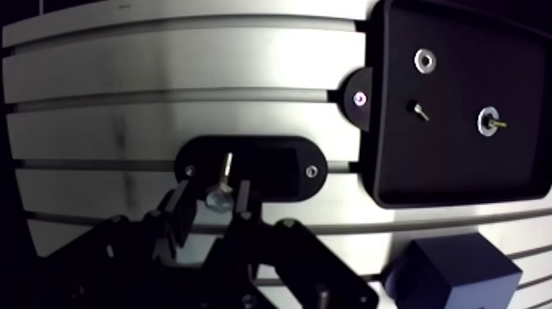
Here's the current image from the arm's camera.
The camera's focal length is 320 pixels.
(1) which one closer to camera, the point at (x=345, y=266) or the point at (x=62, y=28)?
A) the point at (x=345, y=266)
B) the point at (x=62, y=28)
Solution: A
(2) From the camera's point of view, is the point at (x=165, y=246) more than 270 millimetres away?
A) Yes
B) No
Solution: B
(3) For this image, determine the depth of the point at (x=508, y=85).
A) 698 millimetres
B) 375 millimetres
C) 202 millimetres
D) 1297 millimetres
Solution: C
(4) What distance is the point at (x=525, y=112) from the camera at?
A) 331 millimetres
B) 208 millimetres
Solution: B
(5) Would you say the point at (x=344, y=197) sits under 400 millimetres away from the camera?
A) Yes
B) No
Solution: A
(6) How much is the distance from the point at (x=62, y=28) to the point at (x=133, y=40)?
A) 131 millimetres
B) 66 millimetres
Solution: B
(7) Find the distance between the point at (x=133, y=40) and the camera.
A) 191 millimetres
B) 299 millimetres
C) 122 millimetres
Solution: A
